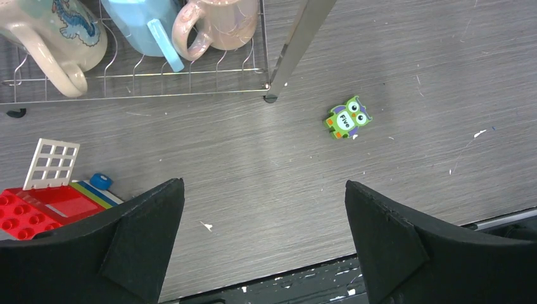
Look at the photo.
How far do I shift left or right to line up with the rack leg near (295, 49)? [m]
Right 0.028 m
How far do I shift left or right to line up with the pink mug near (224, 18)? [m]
Left 0.047 m
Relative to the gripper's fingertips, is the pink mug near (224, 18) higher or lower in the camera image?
Higher
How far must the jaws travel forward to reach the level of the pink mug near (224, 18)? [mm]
Approximately 231 mm
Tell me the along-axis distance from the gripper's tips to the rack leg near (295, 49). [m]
Approximately 0.155 m
